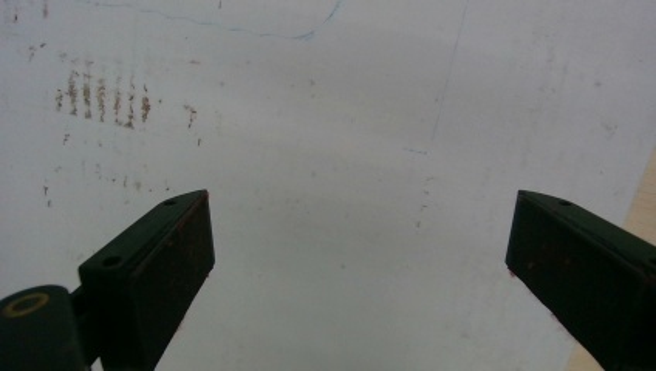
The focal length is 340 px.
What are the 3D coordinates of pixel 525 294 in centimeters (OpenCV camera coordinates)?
(13.0, 7.2, 21.9)

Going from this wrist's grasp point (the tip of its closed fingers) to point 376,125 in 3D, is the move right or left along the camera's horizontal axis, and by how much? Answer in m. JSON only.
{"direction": "right", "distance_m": 0.023}

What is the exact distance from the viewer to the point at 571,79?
0.644 feet

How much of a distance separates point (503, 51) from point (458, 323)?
0.18 meters

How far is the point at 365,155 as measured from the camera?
0.22 m

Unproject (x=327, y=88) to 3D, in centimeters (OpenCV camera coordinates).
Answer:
(0.0, -6.2, 21.6)

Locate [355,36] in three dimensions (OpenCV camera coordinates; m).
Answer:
(0.017, -0.093, 0.208)

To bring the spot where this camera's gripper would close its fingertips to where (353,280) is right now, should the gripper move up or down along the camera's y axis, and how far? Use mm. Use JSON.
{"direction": "down", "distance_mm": 60}

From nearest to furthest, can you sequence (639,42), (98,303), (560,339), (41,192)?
(98,303), (639,42), (560,339), (41,192)

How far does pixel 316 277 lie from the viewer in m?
0.24

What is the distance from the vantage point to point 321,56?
0.700 ft

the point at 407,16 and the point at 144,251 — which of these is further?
the point at 407,16

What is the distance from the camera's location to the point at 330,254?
0.766 feet

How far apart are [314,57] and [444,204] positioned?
12.6 cm

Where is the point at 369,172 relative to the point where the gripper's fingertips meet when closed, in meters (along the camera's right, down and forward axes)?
(0.018, -0.015, 0.109)

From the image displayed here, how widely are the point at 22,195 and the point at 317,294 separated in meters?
0.24

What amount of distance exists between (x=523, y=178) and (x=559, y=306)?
152mm

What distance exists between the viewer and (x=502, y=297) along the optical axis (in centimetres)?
22.2

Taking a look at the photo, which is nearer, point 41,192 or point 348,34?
point 348,34

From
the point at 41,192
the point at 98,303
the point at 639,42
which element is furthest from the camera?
the point at 41,192

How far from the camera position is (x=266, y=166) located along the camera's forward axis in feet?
0.75

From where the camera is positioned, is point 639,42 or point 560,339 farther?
point 560,339

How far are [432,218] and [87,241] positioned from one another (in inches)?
10.15

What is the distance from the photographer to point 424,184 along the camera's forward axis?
217 mm

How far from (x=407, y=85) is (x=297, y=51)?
7.3 centimetres

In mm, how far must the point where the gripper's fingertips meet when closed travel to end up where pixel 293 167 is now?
121

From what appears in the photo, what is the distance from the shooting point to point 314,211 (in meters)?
0.23
